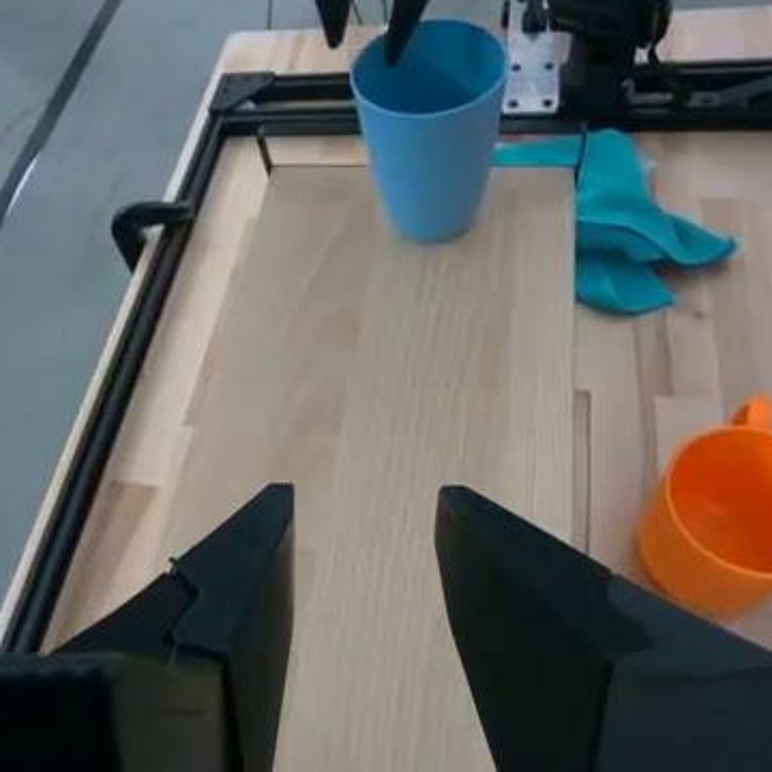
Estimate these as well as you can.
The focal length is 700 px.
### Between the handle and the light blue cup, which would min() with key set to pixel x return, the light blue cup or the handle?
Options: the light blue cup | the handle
the light blue cup

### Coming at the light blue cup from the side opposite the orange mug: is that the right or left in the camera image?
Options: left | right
left

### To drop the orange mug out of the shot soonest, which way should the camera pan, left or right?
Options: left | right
left

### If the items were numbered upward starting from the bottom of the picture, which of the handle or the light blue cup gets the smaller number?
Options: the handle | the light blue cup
the handle

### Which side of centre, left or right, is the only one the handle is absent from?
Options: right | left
left

